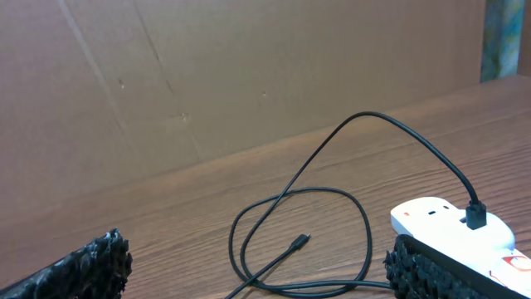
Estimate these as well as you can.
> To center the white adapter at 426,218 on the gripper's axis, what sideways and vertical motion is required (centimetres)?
right 17.4 cm and down 11.6 cm
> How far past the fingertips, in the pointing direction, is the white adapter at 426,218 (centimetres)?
15.8 cm
